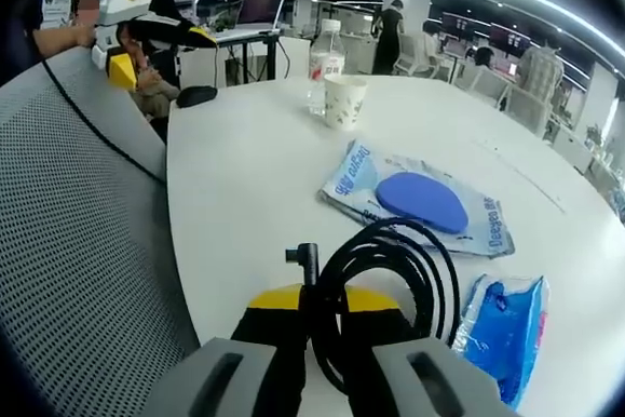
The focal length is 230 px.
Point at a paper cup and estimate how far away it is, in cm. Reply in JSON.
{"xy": [347, 91], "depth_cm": 31.7}
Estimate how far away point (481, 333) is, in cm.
12.3
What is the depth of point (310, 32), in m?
4.777
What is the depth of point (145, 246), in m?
0.157
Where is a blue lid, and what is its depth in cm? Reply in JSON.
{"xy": [411, 196], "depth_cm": 23.9}
